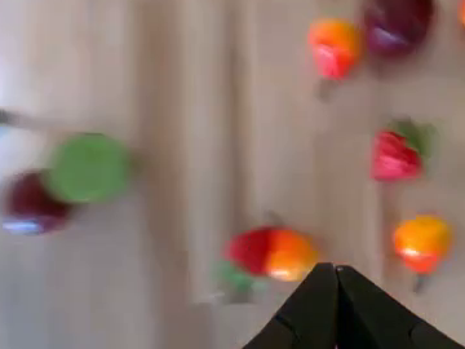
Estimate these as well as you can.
Moving the gripper 0.06 m ahead, are its fingertips carried past the strawberry at (399, 151)? True or false?

false

Tell me: left or right, which way does the strawberry at (399, 151) have to move in this photo to be in line with the gripper?

left

